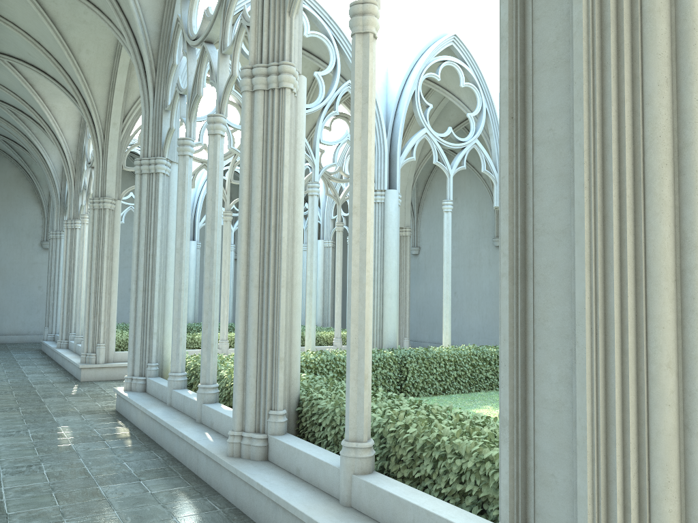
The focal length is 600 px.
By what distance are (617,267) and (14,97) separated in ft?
61.2

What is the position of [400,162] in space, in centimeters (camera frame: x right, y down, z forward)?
(106, -204, 1246)

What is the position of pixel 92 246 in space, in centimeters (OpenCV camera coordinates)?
(-579, -33, 1363)

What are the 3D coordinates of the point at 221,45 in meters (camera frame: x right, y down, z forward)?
(-1.58, -2.68, 7.49)

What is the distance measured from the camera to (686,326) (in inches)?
92.7

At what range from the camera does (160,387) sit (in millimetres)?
8689

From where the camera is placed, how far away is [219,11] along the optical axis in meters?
7.59

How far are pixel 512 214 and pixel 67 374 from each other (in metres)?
14.0

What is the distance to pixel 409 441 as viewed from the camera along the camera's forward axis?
14.1 ft

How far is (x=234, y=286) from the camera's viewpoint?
1129 inches

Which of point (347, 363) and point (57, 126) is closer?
point (347, 363)

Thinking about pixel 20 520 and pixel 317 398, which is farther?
pixel 317 398

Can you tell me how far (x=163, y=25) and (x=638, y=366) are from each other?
30.4ft

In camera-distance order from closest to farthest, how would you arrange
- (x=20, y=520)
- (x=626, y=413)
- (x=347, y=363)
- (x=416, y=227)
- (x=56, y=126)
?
(x=626, y=413), (x=347, y=363), (x=20, y=520), (x=56, y=126), (x=416, y=227)

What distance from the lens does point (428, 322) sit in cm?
2348

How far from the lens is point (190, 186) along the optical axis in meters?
8.52

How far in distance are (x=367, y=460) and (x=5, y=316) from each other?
23.7 meters

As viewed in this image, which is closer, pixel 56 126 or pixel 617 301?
pixel 617 301

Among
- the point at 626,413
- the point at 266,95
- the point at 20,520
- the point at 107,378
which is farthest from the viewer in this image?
the point at 107,378

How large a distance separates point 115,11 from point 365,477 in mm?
8705

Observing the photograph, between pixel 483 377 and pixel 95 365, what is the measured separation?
8.30 metres

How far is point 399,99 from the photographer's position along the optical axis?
1273 centimetres

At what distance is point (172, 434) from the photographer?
7.02m
